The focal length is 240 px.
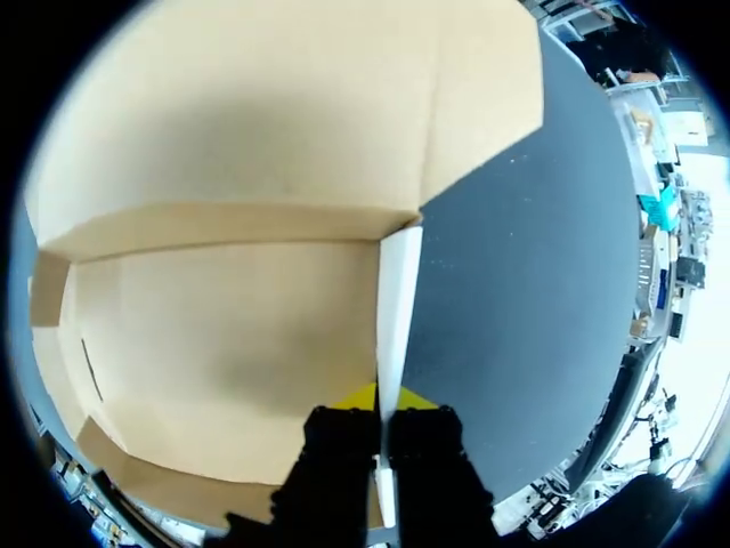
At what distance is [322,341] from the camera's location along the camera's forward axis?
0.325ft

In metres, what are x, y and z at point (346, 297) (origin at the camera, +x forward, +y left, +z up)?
(0.096, 0.014, -0.002)

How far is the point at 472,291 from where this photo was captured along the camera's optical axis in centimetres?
11.1

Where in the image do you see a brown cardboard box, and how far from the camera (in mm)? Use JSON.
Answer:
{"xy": [229, 321], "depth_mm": 91}

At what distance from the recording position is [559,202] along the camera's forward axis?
0.12m

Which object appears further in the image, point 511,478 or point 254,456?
point 511,478

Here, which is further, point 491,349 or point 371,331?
point 491,349

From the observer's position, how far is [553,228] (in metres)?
0.12

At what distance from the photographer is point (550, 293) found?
13.1 cm

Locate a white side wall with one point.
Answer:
(394, 297)

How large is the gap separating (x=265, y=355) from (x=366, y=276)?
0.06 metres

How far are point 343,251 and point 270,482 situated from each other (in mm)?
161

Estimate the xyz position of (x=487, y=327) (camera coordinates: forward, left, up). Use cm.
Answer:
(11.7, -5.7, -1.9)

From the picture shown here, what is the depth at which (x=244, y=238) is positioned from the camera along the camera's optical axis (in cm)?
8.1

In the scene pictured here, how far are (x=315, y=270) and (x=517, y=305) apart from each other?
110 mm

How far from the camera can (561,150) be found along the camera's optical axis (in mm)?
123

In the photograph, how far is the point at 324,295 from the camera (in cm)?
9.5

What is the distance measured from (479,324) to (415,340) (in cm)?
3.7
